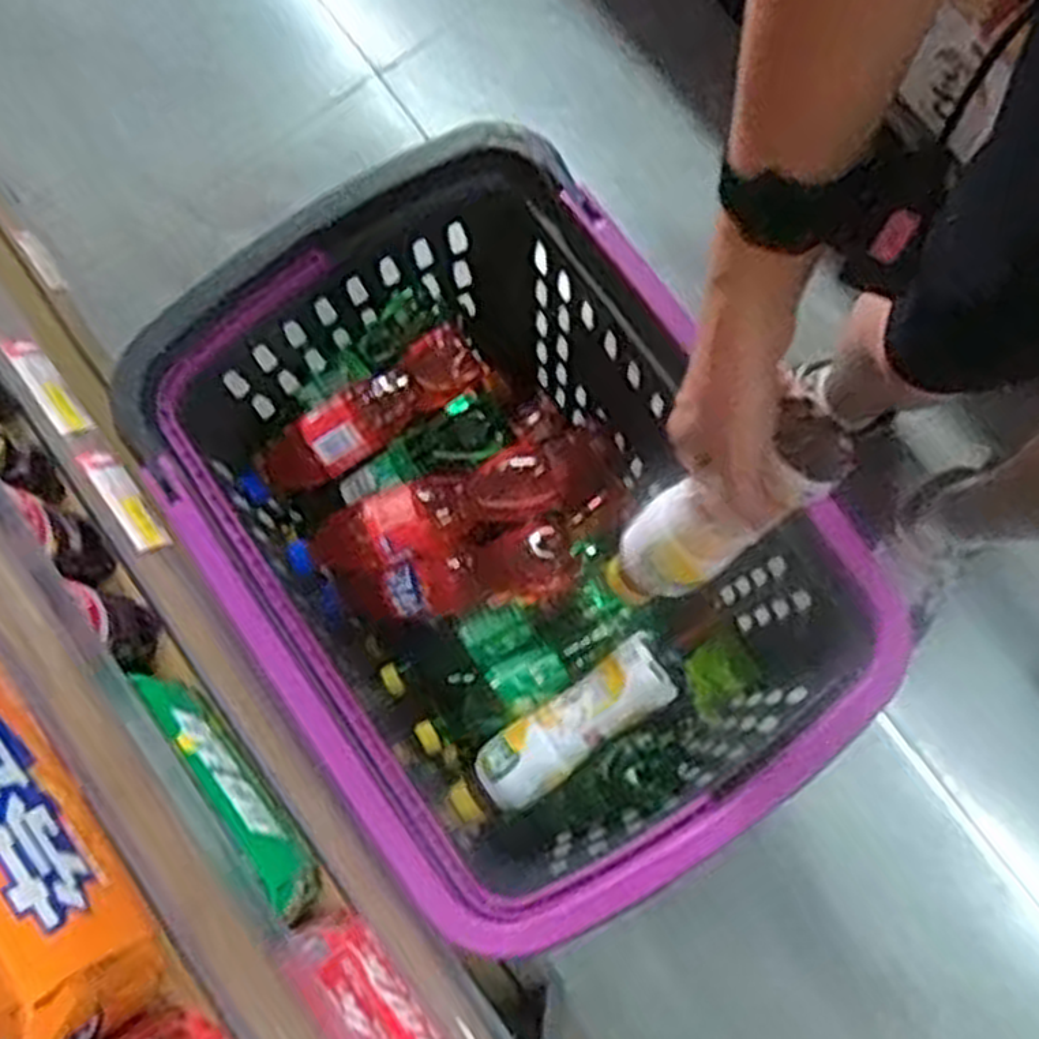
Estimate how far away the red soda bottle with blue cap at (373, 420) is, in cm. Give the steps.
Opposite edges: (265, 483), (471, 347)
Physical span ≈ 22.6 cm
Span in pixels = √((471 - 265)² + (483 - 347)²) = 247 px
Focal length ≈ 1090 px
Depth = focal length · physical span / span in pixels = 1090 · 22.6 / 247 = 99.7 cm
